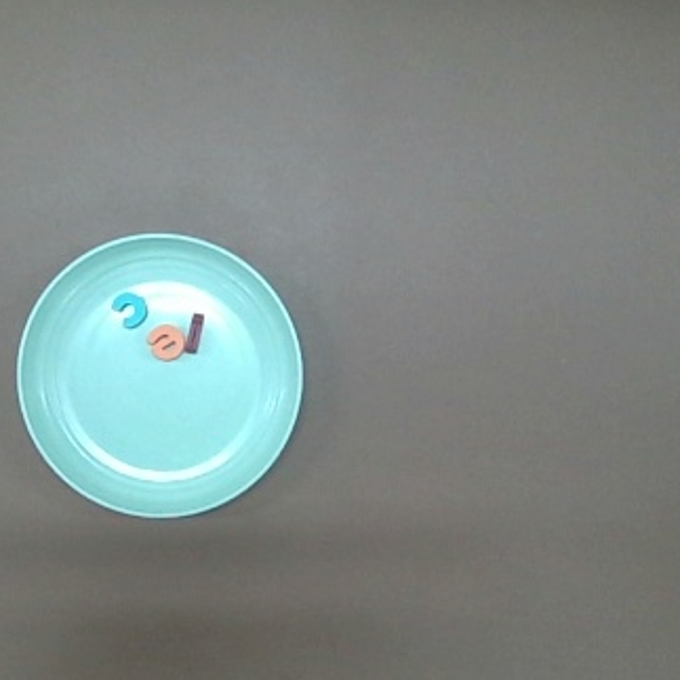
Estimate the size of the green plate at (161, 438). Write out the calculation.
Actual size ≈ 19.8 cm
Edges: (17, 375), (302, 375)
Size in the image = 302 - 17 = 285 px
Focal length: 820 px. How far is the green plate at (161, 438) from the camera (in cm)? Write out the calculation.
Distance from the camera = focal length * actual size / size in the image = 820 * 19.8 / 285 = 57.0 cm
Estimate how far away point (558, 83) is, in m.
0.581
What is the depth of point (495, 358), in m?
0.595
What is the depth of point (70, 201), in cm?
58.1
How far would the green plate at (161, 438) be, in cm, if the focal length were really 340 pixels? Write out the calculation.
Distance from the camera = focal length * actual size / size in the image = 340 * 19.8 / 285 = 23.6 cm
